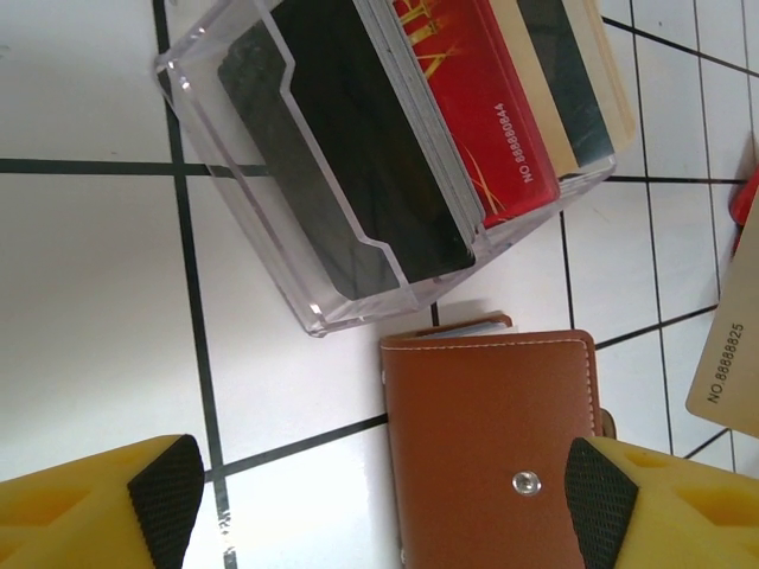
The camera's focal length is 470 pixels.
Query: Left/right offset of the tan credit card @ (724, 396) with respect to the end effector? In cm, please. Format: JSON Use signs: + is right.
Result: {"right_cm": 10.2}
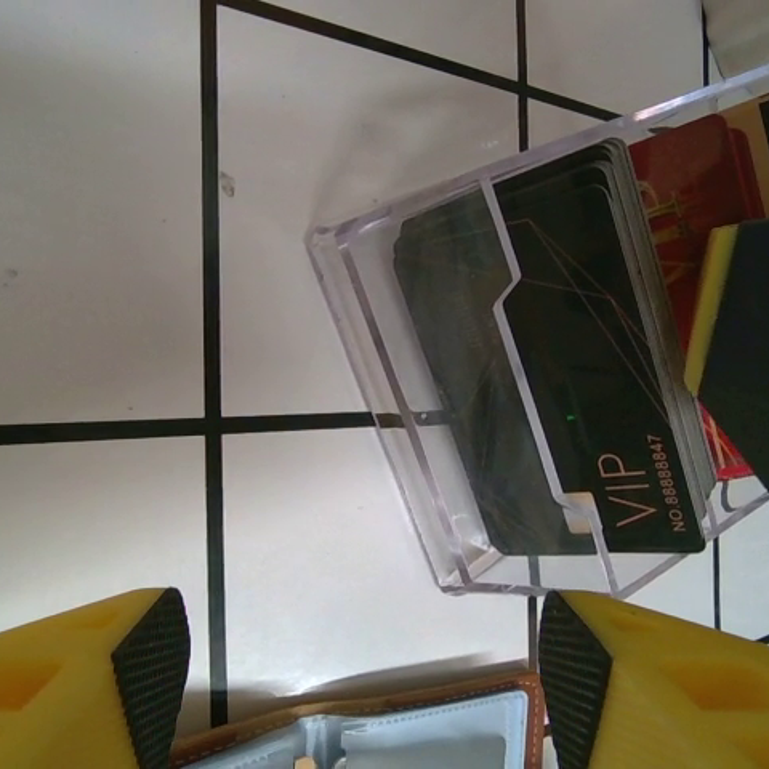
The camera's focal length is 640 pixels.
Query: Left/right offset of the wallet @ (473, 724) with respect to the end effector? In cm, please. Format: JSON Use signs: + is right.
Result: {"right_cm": 3.1}
